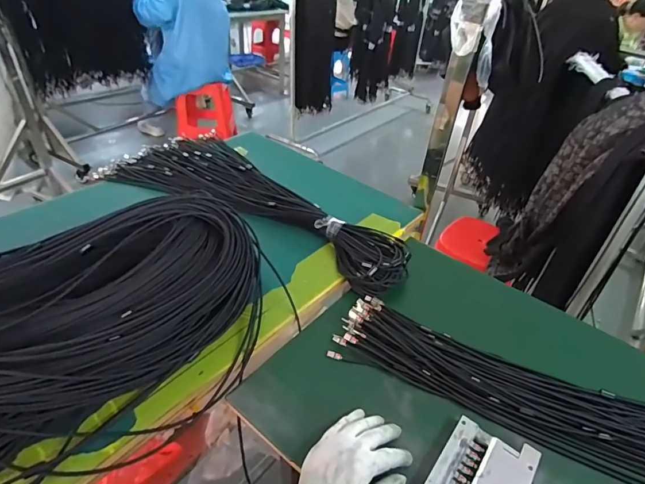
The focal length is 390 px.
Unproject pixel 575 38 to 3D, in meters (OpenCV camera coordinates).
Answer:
(0.932, -0.748, 1.394)

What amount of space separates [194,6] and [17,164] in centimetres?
125.6

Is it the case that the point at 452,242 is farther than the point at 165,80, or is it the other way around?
the point at 165,80

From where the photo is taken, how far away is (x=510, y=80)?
1256 millimetres

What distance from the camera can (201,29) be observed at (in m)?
2.228

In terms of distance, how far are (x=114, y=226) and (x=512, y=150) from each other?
1697 millimetres

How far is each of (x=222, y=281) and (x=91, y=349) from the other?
0.576 ft

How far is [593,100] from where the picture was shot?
3.524 ft

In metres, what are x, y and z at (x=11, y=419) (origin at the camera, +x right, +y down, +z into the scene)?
(-0.339, 0.195, 0.451)

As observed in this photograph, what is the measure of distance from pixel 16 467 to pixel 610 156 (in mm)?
1119

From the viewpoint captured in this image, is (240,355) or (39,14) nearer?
(240,355)

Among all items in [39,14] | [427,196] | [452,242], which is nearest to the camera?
[427,196]

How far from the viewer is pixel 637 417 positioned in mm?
520

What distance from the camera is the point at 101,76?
2252 mm

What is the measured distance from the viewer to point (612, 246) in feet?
2.840

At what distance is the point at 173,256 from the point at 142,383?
0.170 meters

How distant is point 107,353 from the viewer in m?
0.494

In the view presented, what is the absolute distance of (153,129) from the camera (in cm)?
264.5

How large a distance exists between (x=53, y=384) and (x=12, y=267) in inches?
7.61

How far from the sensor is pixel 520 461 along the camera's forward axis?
0.472m

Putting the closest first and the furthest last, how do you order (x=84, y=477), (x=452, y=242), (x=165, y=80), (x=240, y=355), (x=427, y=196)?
(x=84, y=477) < (x=240, y=355) < (x=427, y=196) < (x=452, y=242) < (x=165, y=80)

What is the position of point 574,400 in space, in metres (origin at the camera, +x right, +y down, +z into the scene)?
(0.358, 0.224, 0.538)
